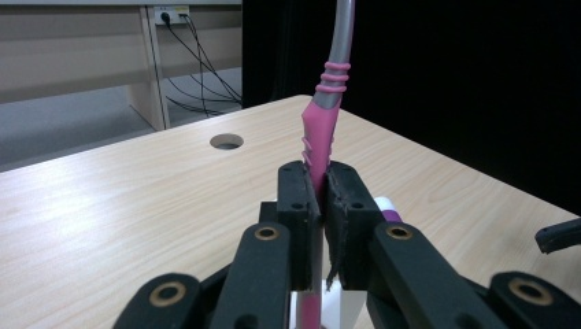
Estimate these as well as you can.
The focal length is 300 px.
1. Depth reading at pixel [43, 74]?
1.21 m
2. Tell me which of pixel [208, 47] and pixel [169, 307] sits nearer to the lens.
Pixel [169, 307]
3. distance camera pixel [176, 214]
0.31 m
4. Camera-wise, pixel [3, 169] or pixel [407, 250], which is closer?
Pixel [407, 250]
